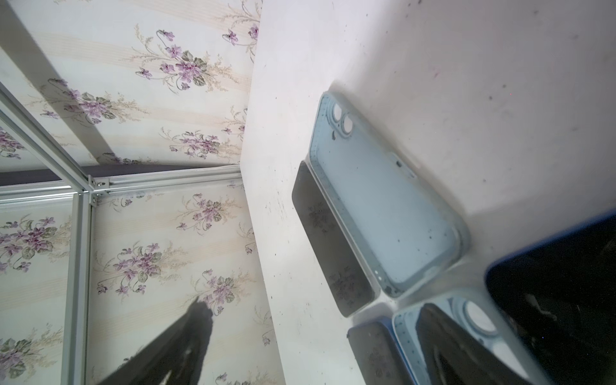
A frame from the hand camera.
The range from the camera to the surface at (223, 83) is 18 inches.
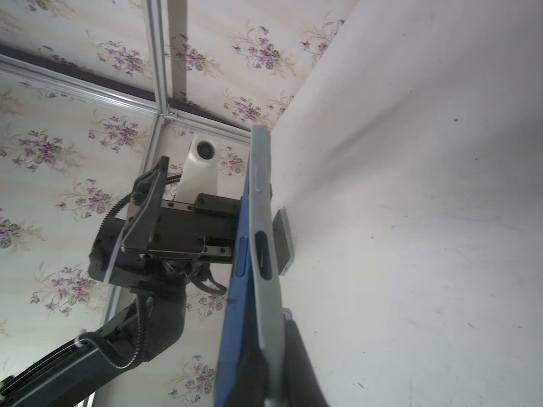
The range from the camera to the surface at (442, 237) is 8 inches.
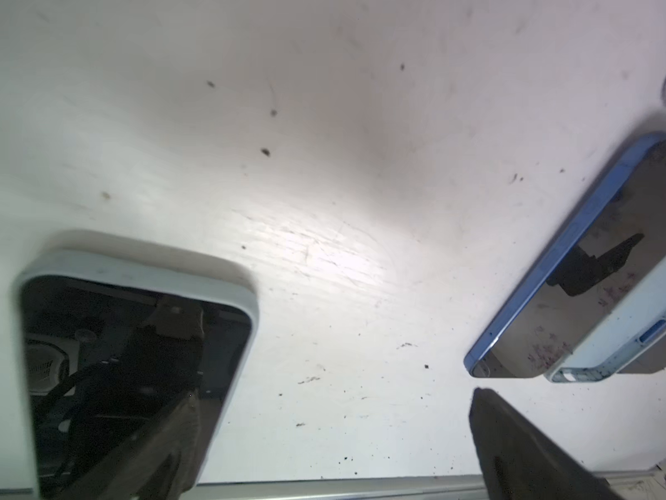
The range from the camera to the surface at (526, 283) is 6 inches.
